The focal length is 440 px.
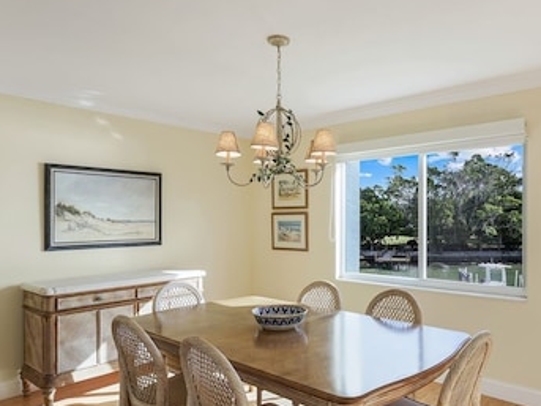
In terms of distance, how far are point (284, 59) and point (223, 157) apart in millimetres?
838

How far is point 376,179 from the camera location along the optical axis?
4.34 meters

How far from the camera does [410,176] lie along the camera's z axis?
4.03 meters

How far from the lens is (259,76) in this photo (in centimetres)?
333

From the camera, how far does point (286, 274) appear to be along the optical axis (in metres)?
5.04

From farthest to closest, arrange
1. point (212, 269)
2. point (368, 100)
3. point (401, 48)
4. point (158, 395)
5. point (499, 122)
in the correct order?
point (212, 269) → point (368, 100) → point (499, 122) → point (401, 48) → point (158, 395)

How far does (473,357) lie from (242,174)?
4.09 m

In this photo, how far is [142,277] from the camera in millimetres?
4030

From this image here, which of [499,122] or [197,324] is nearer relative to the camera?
[197,324]

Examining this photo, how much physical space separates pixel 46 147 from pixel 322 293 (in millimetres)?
2617

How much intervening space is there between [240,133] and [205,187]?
814 mm

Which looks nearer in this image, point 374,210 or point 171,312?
point 171,312

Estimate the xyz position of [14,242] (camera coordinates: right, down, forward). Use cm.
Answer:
(-201, 33, 380)

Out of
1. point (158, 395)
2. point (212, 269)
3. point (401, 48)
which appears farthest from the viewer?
point (212, 269)

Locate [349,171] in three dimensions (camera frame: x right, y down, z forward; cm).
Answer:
(86, -33, 458)

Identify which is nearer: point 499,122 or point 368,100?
point 499,122

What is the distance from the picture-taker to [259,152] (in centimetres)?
242

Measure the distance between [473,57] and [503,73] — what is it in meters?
0.45

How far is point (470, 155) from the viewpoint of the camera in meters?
3.59

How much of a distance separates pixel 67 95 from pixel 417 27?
3002 mm

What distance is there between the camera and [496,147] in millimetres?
3421

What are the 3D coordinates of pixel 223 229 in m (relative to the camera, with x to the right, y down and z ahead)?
(-0.52, 0.32, 5.22)

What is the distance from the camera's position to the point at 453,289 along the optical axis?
364 centimetres
